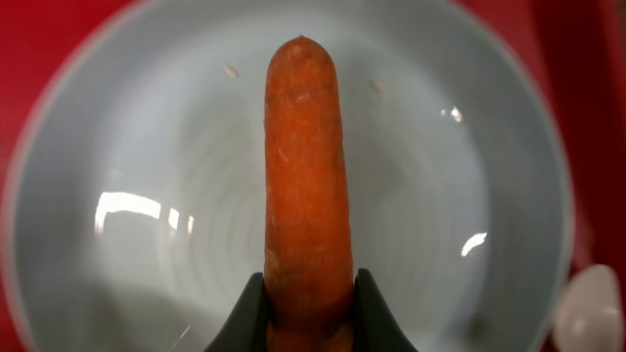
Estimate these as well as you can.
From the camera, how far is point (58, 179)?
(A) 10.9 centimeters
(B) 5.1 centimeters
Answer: A
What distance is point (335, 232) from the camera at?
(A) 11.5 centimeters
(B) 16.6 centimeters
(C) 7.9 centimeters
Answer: C
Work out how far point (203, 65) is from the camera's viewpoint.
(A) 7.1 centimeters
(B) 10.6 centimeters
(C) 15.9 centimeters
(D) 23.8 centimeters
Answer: B
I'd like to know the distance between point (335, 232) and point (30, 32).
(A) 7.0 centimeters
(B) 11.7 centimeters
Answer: B
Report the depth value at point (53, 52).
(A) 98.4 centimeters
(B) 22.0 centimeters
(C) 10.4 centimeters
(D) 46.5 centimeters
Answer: C
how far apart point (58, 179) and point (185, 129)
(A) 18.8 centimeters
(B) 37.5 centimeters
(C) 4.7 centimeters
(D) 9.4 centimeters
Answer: C
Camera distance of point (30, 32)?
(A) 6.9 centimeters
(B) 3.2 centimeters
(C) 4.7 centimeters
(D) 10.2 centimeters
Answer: D
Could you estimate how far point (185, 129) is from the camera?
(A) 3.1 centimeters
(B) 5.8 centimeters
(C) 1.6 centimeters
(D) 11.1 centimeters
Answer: D
